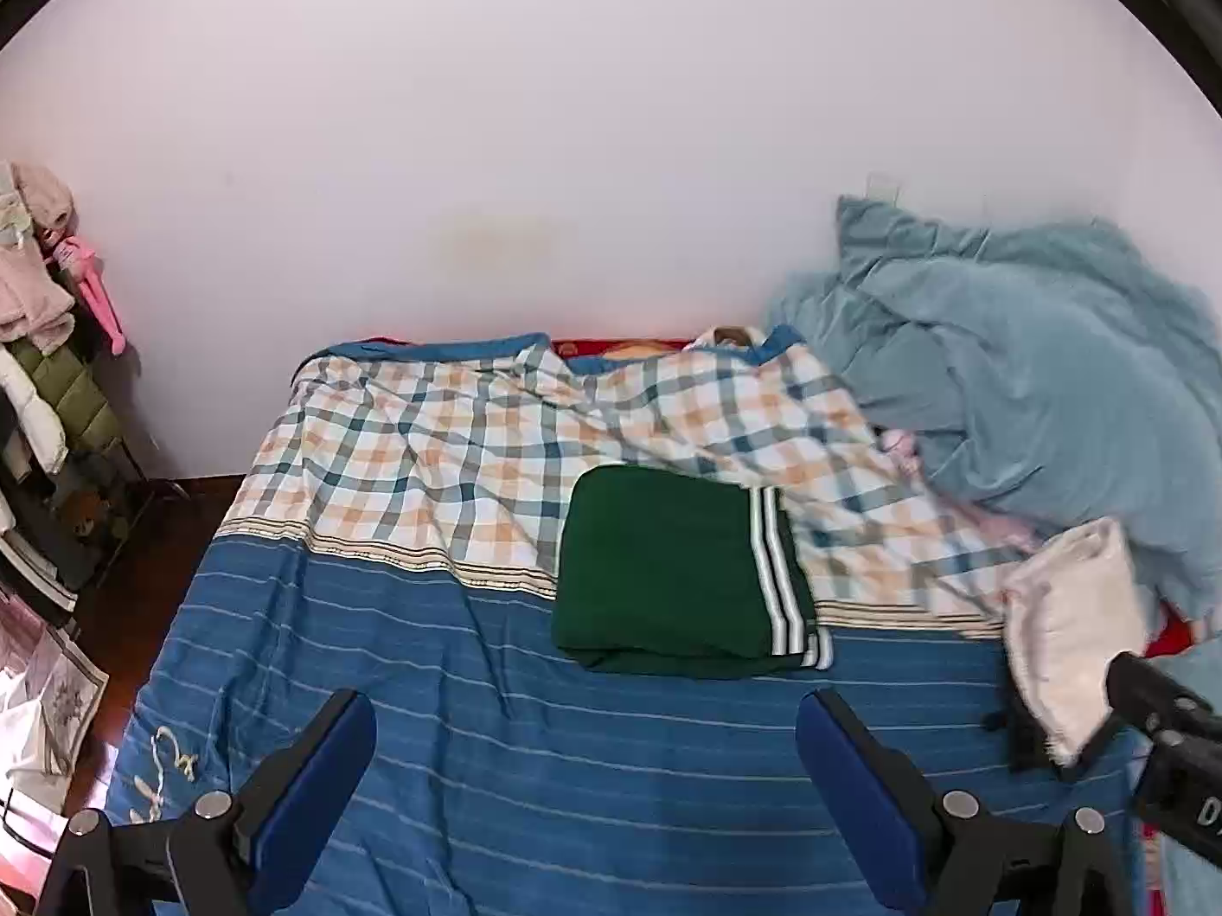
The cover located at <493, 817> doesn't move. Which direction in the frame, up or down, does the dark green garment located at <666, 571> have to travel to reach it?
Down

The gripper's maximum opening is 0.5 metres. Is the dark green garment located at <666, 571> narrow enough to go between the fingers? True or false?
True

